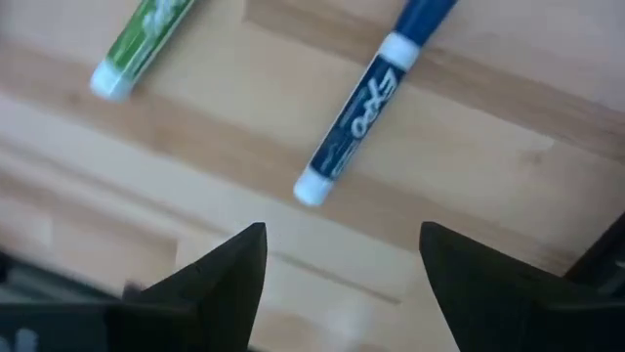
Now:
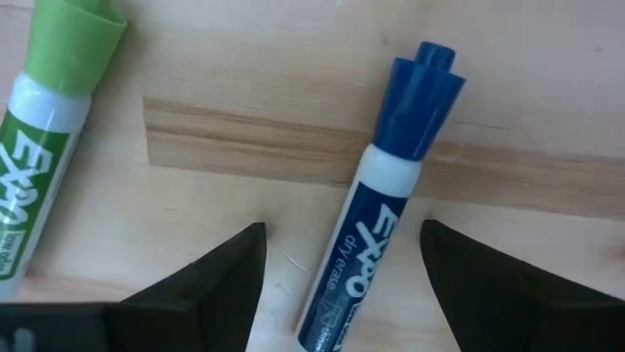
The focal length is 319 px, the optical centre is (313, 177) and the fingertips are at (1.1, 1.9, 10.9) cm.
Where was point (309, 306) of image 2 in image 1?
[324, 139]
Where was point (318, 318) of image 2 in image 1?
[328, 146]
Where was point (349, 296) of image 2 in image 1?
[351, 133]
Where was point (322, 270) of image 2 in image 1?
[339, 114]
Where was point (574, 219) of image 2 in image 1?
[508, 121]
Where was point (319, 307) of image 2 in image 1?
[331, 139]
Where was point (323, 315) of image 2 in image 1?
[331, 145]
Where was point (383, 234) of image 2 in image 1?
[384, 90]
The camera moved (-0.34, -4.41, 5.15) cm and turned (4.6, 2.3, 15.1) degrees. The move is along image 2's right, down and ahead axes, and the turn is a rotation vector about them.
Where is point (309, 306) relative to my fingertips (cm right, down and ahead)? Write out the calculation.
Match in image 1: (324, 139)
Lens distortion: small
With the camera's turn undone = (324, 139) rotated by (-4.6, -2.3, -15.1) degrees = (304, 165)
Parallax in y = 165 − 306 = -141 px
Pixels from centre = 165 − 177 = -12 px
Depth = (focal length × move down − pixels from centre × move ahead) / parallax = (319 × (-4.41) − (-12) × 5.15) / (-141) = (-1406.79 − (-61.8)) / (-141) = -1344.99 / (-141) = 9.5 cm
Right of the camera = (x − centre x) × depth / focal length = (309 − 313) × 9.5 / 319 = -0.1 cm
Down from the camera = (y − centre y) × depth / focal length = (306 − 177) × 9.5 / 319 = 3.8 cm
From the fingertips = (right, down, depth) − fingertips = (-0.1, 3.8, 9.5) − (1.1, 1.9, 10.9) = (-1.2, 1.9, -1.4) cm
Between the fingers? maybe
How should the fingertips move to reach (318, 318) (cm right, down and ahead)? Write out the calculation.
Match in image 1: (328, 146)
Lens distortion: small
With the camera's turn undone = (328, 146) rotated by (-4.6, -2.3, -15.1) degrees = (310, 170)
Parallax in y = 170 − 318 = -148 px
Pixels from centre = 170 − 177 = -7 px
Depth = (focal length × move down − pixels from centre × move ahead) / parallax = (319 × (-4.41) − (-7) × 5.15) / (-148) = (-1406.79 − (-36.05)) / (-148) = -1370.74 / (-148) = 9.3 cm
Right of the camera = (x − centre x) × depth / focal length = (318 − 313) × 9.3 / 319 = 0.1 cm
Down from the camera = (y − centre y) × depth / focal length = (318 − 177) × 9.3 / 319 = 4.1 cm
From the fingertips = (right, down, depth) − fingertips = (0.1, 4.1, 9.3) − (1.1, 1.9, 10.9) = (-1.0, 2.2, -1.6) cm
Between the fingers? maybe
